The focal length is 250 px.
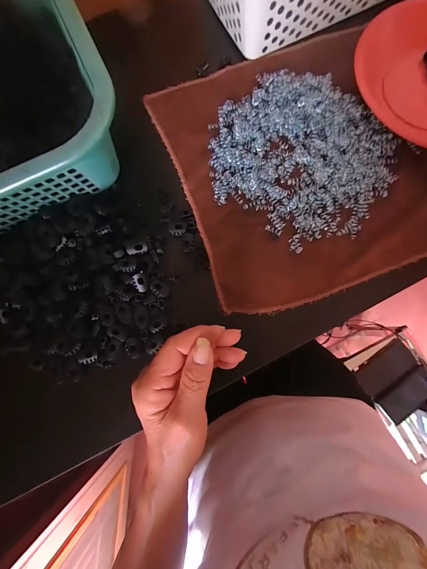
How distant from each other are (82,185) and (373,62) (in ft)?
1.115

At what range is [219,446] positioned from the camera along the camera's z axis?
34.4cm

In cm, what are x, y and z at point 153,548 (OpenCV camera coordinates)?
(-5.3, 23.3, 22.4)

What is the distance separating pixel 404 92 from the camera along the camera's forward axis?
0.964 feet

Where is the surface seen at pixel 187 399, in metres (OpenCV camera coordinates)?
(-0.019, 0.085, 0.186)

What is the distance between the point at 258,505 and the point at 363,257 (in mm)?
279

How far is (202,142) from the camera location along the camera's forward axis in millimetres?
295

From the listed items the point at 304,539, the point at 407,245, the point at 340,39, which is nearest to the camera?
the point at 304,539

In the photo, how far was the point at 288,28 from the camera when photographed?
286 mm

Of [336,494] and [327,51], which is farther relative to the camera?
[327,51]

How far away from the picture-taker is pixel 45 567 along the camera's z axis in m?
0.444

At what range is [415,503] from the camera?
222mm

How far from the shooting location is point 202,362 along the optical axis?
0.644 feet

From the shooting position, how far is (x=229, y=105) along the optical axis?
0.297 metres

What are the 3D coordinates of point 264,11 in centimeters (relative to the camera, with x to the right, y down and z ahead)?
(5.3, -28.1, 25.8)

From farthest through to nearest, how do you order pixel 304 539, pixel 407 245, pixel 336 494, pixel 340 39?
pixel 340 39 > pixel 407 245 > pixel 336 494 > pixel 304 539

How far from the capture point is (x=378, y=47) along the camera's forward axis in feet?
0.905

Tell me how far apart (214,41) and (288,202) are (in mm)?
340

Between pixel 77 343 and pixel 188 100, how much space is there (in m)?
0.306

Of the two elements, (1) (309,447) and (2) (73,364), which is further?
(1) (309,447)

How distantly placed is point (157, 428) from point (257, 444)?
0.569ft

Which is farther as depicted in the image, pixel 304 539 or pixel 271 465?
pixel 271 465

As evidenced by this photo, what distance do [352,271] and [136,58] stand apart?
0.416 m
